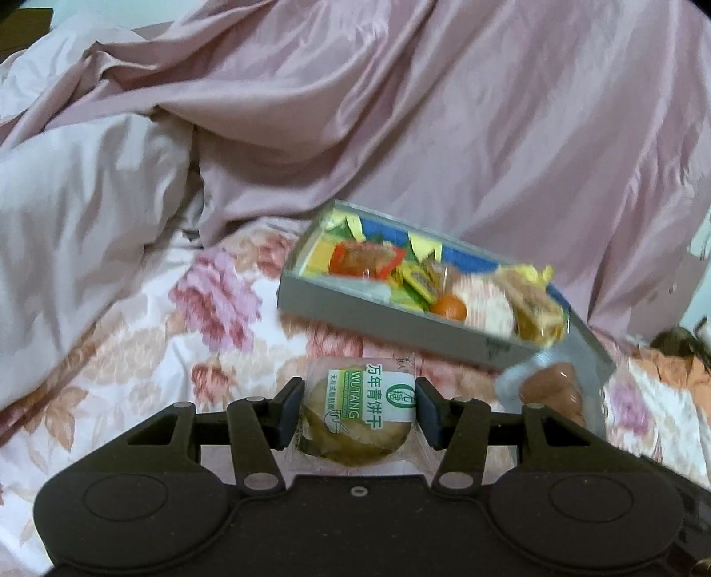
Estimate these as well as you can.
Camera-to-floral quilt near (147, 351) range? approx. 25.9 centimeters
Nearer to camera: the round biscuit pack near (356, 420), or point (271, 205)? the round biscuit pack near (356, 420)
Taking 20 centimeters as the threshold, is point (629, 365) beyond it from the camera? (Y/N) Y
Work out how far point (141, 276) is from the camera's viewpoint. approx. 30.6 centimeters
How far into the scene is point (442, 555), counting from the camera? approx. 4.1 centimeters
Could you check if point (181, 77) is closer to the camera than 20 centimeters? (Y/N) N
Find the real distance, not the image one, between point (629, 365) and the round biscuit pack near (356, 420). approx. 57.8 centimeters
